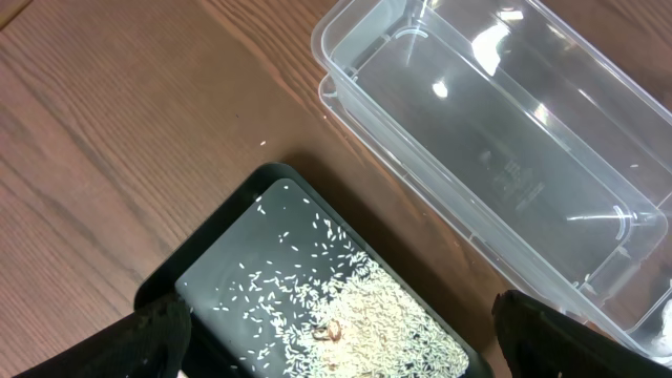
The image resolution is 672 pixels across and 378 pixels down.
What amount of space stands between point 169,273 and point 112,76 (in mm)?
213

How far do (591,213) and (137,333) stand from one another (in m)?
0.371

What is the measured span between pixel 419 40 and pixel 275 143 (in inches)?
6.90

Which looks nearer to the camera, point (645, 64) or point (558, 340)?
point (558, 340)

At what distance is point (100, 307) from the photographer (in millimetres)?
332

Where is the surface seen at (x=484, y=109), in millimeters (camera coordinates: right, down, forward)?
(142, -78, 329)

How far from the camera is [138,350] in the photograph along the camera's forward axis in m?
0.073

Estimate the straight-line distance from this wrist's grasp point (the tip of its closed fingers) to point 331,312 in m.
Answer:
0.235

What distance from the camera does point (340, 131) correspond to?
1.097ft

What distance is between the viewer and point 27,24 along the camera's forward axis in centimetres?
35.9

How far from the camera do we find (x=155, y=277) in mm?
318

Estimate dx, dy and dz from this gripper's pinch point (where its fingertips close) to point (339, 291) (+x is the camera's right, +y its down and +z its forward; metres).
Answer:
(0.003, 0.061, 0.222)

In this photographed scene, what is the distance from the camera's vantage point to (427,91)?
33.3cm

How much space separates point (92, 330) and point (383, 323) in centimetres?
28.3

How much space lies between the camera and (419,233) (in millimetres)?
323

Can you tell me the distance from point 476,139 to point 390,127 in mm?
127

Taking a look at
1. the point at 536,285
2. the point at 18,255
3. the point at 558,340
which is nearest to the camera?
the point at 558,340

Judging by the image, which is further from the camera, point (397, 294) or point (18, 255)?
point (18, 255)

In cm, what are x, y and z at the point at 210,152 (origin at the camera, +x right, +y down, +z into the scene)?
(-12.7, -3.7, 33.9)

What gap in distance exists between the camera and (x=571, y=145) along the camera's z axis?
322 mm

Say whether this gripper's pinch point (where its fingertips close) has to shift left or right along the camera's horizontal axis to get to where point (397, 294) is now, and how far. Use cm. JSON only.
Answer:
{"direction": "right", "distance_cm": 5.6}

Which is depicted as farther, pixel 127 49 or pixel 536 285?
pixel 127 49

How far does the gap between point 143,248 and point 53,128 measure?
16.0cm

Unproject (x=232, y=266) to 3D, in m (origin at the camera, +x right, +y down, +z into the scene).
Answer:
(-0.100, 0.072, 0.324)

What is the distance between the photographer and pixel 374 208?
0.327 m

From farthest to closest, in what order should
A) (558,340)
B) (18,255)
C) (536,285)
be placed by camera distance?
(18,255) → (536,285) → (558,340)

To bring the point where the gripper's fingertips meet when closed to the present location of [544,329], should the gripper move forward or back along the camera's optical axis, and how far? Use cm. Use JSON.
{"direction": "back", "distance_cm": 2.2}
